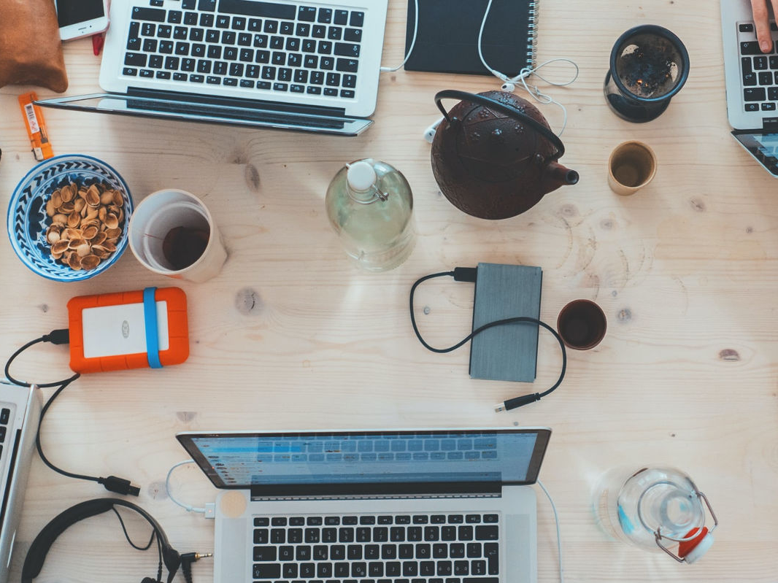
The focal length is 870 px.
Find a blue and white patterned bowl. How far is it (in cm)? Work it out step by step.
Pixel: (38, 219)
Edges: (28, 266), (91, 157)
Size in pixels = √((91 - 28)² + (266 - 157)²) = 126 px
Real size ≈ 13.0 cm
Depth = focal length · real size / size in pixels = 870 · 13.0 / 126 = 89.8 cm
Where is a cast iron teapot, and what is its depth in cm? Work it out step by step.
Pixel: (496, 154)
Edges: (437, 108), (554, 189)
Size in pixels = √((554 - 437)² + (189 - 108)²) = 142 px
Real size ≈ 13.1 cm
Depth = focal length · real size / size in pixels = 870 · 13.1 / 142 = 80.3 cm
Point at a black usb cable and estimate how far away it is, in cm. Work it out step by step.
Pixel: (38, 431)
Edges: (25, 343), (118, 515)
Size in pixels = √((118 - 25)² + (515 - 343)²) = 196 px
Real size ≈ 20.5 cm
Depth = focal length · real size / size in pixels = 870 · 20.5 / 196 = 91.0 cm
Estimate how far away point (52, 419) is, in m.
0.930
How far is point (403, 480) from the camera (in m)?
0.886
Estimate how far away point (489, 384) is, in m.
0.941
